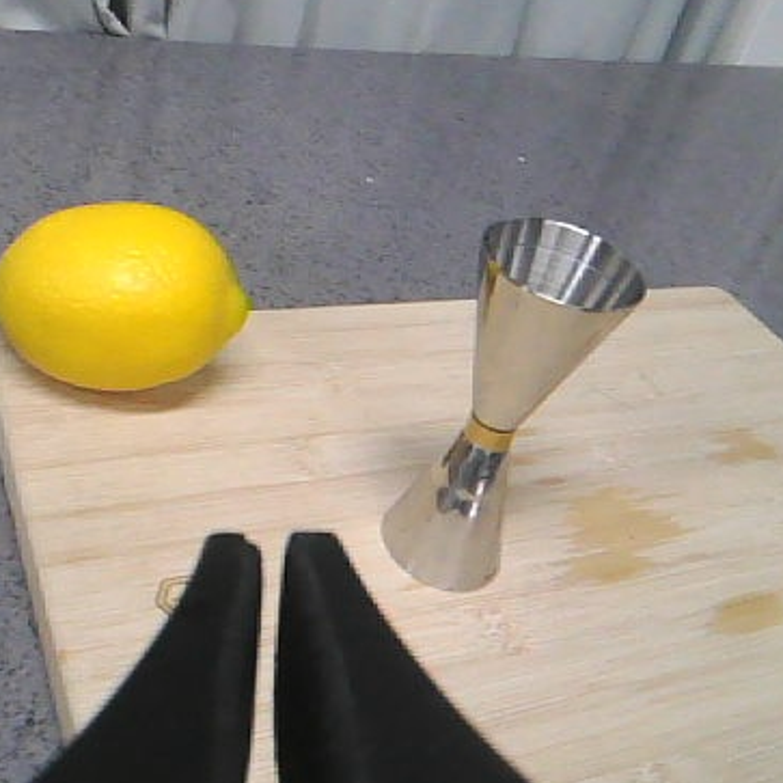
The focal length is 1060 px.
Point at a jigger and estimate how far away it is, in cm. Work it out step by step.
Position in the image: (559, 285)
Opposite edges: (401, 565), (583, 229)
Apparent size = √((583 - 401)² + (565 - 229)²) = 382 px
Physical size ≈ 12.2 cm
Distance = focal length · physical size / apparent size = 1060 · 12.2 / 382 = 33.9 cm
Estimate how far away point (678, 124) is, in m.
0.790
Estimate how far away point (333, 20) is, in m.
0.774
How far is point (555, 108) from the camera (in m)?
0.761
